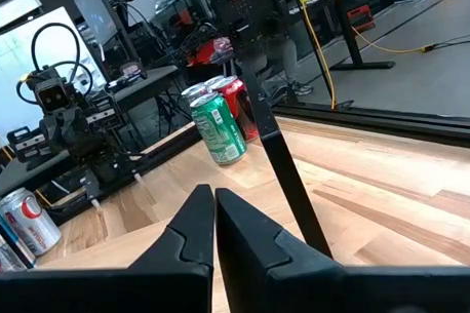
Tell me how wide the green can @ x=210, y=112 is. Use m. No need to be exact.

About 0.06 meters.

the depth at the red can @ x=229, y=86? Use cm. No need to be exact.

About 61 centimeters.

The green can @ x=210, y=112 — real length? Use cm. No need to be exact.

About 13 centimeters.

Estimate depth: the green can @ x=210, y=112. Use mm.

About 566 millimeters.

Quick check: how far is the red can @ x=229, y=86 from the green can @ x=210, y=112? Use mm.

About 80 millimeters.

